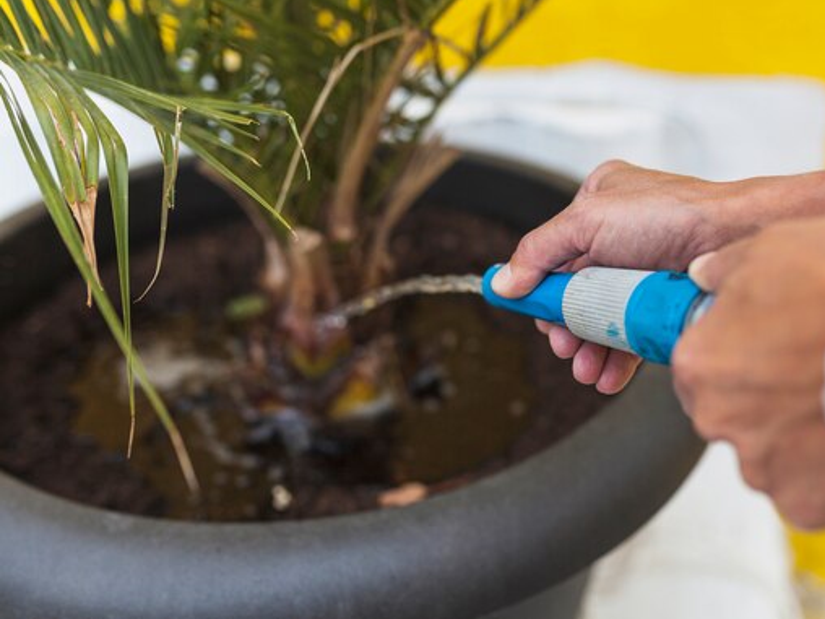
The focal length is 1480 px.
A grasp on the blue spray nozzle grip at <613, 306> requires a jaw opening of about 0.04 meters.
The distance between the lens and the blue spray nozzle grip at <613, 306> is 0.75 meters.
